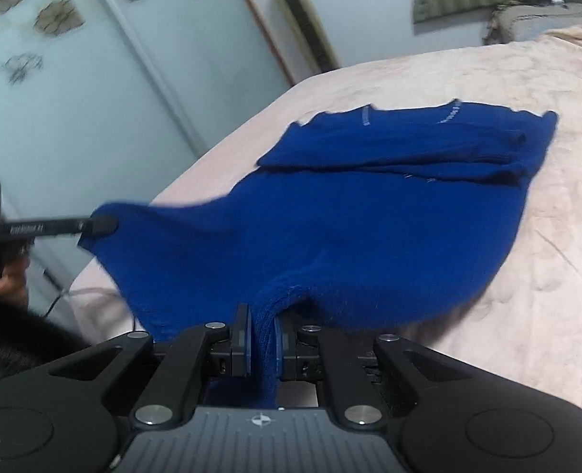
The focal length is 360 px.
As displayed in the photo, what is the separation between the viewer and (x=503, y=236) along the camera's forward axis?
10.50 inches

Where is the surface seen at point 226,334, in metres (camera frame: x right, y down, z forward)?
(-0.019, 0.029, 0.101)

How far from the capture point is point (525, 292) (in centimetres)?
22.4

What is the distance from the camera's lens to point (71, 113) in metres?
0.90

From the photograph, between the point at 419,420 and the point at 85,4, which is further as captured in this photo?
the point at 85,4

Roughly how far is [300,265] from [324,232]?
2.06 inches

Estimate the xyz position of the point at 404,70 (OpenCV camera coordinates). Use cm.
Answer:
(27.0, -37.9, 73.0)

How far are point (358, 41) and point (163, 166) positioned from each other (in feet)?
3.61

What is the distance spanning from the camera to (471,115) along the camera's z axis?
1.470 ft

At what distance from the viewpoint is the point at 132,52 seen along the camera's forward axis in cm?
106.2

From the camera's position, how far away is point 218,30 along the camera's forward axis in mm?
1388

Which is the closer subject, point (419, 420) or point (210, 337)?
point (419, 420)

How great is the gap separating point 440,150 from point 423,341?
10.03 inches

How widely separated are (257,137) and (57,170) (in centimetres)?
63.0

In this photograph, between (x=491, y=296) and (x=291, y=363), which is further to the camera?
(x=491, y=296)

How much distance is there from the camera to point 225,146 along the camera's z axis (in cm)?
82.4

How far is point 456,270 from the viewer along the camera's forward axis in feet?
0.84

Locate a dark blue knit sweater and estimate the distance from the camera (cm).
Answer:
(384, 204), 37.9 cm
